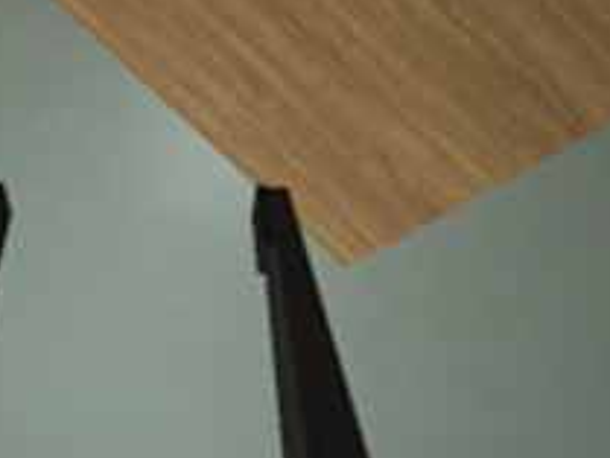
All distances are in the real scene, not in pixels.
Operator: how far away is point (503, 395) from point (290, 144)
Tell me briefly.
Robot: Around 1.23 m.
Operator: For this image, is the camera closer to point (503, 395) or not, when compared with point (159, 103)? Yes or no?
Robot: No
Operator: Tell me the distance between point (503, 156) and point (144, 439). Tell me briefly.
Robot: Estimated: 1.74 m.
Operator: How far away from the viewer does point (144, 439) sit? Tell me briefly.
Robot: Depth: 1.97 m.
